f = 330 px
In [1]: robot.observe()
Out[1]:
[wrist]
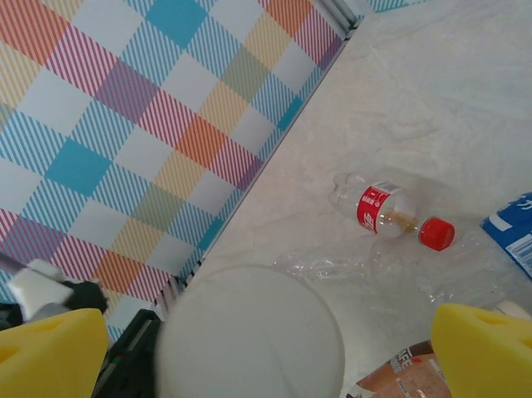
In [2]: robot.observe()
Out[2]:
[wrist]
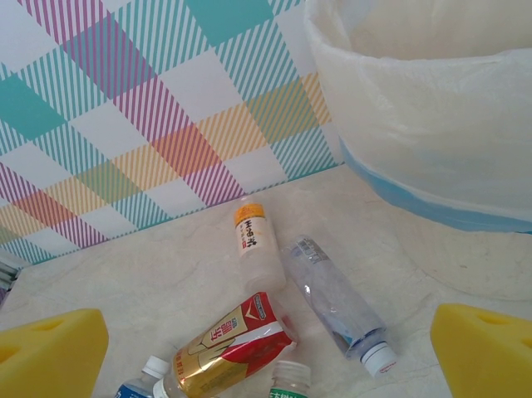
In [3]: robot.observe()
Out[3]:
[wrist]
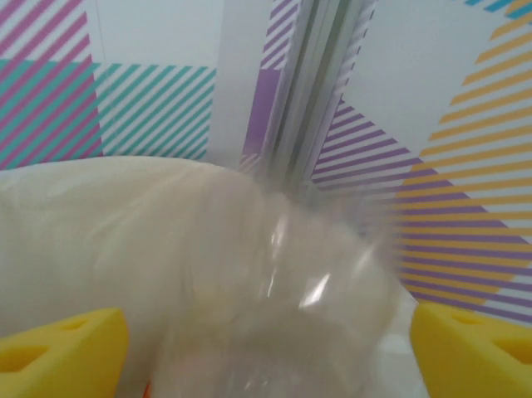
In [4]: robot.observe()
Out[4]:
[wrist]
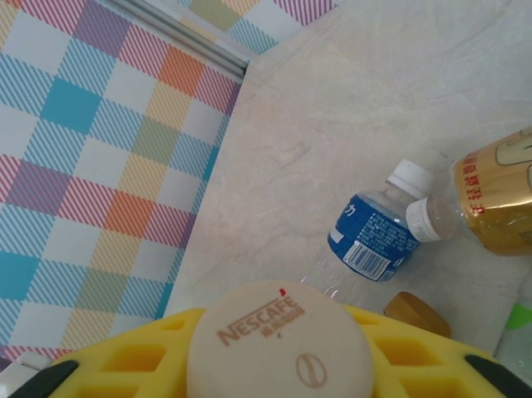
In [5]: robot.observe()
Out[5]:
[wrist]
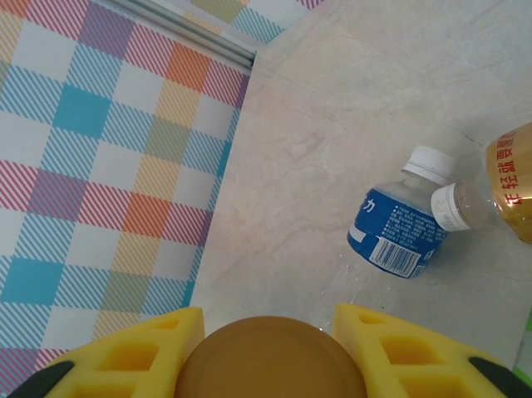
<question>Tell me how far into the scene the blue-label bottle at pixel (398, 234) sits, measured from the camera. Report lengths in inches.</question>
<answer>8.5</answer>
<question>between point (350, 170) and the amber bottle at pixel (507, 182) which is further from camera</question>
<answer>point (350, 170)</answer>
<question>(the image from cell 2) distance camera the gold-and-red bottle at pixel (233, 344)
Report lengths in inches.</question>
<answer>14.2</answer>
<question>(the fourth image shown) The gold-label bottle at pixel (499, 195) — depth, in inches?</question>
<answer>6.6</answer>
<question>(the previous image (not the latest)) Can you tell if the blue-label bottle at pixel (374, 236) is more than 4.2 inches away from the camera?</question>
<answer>yes</answer>
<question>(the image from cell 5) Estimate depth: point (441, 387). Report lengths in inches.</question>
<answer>2.3</answer>
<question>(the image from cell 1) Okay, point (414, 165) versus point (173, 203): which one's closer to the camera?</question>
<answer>point (414, 165)</answer>
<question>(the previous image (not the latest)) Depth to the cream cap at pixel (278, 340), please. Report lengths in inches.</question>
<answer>2.4</answer>
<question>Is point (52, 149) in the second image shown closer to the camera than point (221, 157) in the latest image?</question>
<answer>yes</answer>
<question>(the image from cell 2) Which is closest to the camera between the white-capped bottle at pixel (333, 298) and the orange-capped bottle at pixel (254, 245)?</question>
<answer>white-capped bottle</answer>
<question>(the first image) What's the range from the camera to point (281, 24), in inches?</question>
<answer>27.6</answer>
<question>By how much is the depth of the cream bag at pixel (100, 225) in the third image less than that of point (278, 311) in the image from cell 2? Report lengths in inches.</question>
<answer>6.1</answer>
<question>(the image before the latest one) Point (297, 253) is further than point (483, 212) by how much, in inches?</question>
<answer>8.4</answer>
